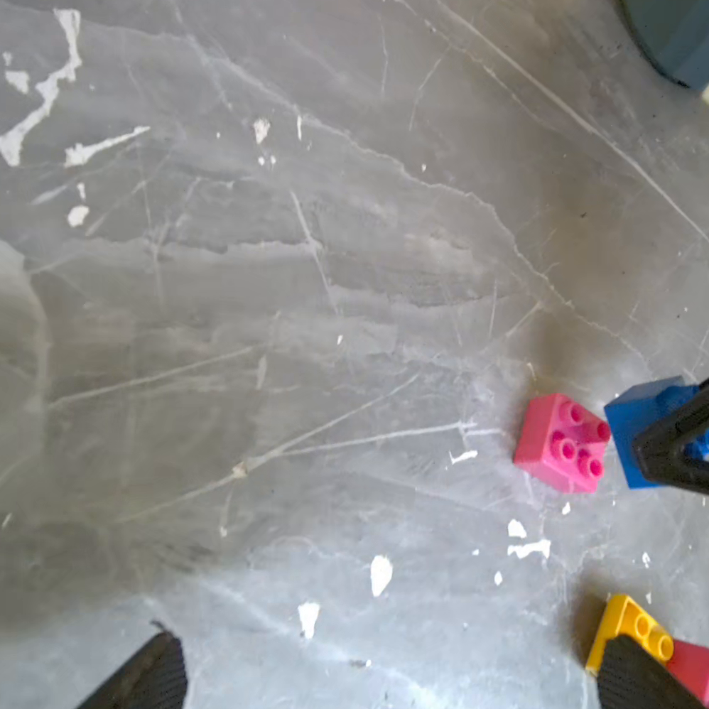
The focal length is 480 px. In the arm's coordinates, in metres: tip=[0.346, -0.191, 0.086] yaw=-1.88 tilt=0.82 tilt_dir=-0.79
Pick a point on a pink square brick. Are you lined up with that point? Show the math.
Pink square brick: pixel (563, 441)
Going straight down, the gripper lands at: (286, 600)
Error right in the picture ≈ 0.109 m
Error up in the picture ≈ 0.055 m
Picture right, in the arm's axes = (cos(yaw), sin(yaw)) = (cos(-1.88), sin(-1.88)) = (-0.304, -0.953)
Picture up, in the arm's axes = (-sin(yaw), cos(yaw)) = (0.953, -0.304)
Move = error right × picture right + error up × picture up = 0.109 × (-0.304, -0.953) + 0.055 × (0.953, -0.304) = (0.019, -0.121) m
Goal = tip + move = (0.346, -0.191) + (0.019, -0.121) = (0.365, -0.312) m
Length of the move = √(0.019² + (-0.121)²) = 0.122 m
Lined up (within 0.02 m)? 0.122 ≥ 0.02, so no
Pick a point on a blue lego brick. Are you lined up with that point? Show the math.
Blue lego brick: pixel (658, 396)
Going straight down, the gripper lands at: (286, 600)
Error right in the picture ≈ 0.118 m
Error up in the picture ≈ 0.066 m
Picture right, in the arm's axes = (cos(yaw), sin(yaw)) = (cos(-1.88), sin(-1.88)) = (-0.304, -0.953)
Picture up, in the arm's axes = (-sin(yaw), cos(yaw)) = (0.953, -0.304)
Move = error right × picture right + error up × picture up = 0.118 × (-0.304, -0.953) + 0.066 × (0.953, -0.304) = (0.027, -0.133) m
Goal = tip + move = (0.346, -0.191) + (0.027, -0.133) = (0.373, -0.324) m
Length of the move = √(0.027² + (-0.133)²) = 0.136 m
Lined up (within 0.02 m)? 0.136 ≥ 0.02, so no
